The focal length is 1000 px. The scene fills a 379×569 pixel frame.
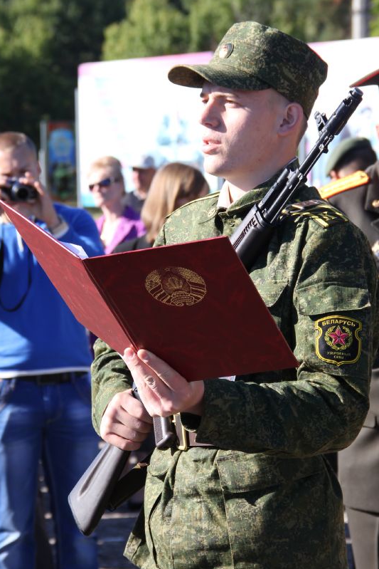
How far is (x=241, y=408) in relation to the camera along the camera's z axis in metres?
1.95

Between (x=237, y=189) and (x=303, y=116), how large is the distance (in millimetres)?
233

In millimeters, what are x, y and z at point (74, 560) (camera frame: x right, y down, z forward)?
(-489, 1170, 4304)

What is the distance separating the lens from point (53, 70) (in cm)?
6648

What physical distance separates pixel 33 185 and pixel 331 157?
11.8ft

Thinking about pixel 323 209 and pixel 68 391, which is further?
pixel 68 391

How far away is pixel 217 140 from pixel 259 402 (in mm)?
651

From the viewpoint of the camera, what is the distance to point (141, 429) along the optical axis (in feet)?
7.17

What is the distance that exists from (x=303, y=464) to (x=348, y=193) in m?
1.47

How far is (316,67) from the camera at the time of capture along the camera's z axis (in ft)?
7.80

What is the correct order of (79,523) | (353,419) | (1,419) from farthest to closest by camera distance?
(1,419) > (79,523) > (353,419)

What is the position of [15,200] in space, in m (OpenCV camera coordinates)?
(-0.74, -0.36, 4.26)

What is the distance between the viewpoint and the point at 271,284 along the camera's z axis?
218cm

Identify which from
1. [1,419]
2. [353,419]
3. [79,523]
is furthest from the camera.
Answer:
[1,419]

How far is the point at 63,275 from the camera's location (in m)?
2.08

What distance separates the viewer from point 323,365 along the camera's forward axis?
2.05m

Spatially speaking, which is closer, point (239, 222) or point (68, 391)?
point (239, 222)

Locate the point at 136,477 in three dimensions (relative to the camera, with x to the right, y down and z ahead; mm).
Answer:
(-134, 488, 2564)

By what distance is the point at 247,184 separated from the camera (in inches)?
92.7

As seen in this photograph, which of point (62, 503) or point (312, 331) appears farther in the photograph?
point (62, 503)

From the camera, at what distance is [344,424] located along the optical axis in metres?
2.05

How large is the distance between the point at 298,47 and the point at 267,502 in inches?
41.0

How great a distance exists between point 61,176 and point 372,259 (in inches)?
984
